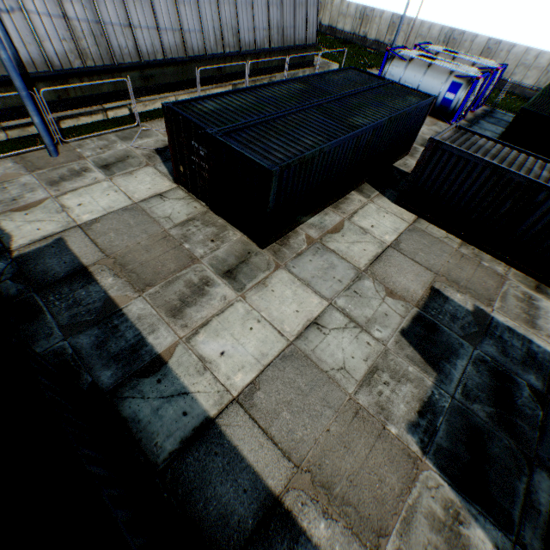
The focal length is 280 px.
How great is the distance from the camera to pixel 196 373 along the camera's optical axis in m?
6.71

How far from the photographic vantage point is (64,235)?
903cm

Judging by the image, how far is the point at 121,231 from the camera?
9.44m

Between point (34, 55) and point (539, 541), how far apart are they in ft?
74.0

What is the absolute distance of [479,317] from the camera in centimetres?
889

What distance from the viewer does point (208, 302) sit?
8023mm

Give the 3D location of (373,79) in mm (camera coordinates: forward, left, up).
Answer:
(15016, -5373, 10675)

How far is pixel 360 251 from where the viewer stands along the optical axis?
1025 cm

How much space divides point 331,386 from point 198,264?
17.7ft

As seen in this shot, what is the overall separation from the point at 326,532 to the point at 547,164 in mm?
13789

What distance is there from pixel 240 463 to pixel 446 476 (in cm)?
446

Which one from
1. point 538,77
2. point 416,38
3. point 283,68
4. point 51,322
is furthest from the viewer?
point 416,38

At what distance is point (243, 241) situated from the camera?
983 centimetres

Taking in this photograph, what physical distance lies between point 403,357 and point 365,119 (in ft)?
29.8

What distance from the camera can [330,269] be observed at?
948 cm

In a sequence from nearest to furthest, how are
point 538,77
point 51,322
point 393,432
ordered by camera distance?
point 393,432 → point 51,322 → point 538,77

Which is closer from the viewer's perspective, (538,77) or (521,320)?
(521,320)

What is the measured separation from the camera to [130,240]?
364 inches

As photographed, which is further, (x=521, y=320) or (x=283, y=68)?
(x=283, y=68)

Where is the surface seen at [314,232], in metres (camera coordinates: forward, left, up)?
(10.63, -1.55, 1.64)

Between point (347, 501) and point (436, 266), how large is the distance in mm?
8154

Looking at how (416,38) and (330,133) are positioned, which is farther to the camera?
(416,38)

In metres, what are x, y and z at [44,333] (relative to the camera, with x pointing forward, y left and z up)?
(6.88, 5.77, -1.47)
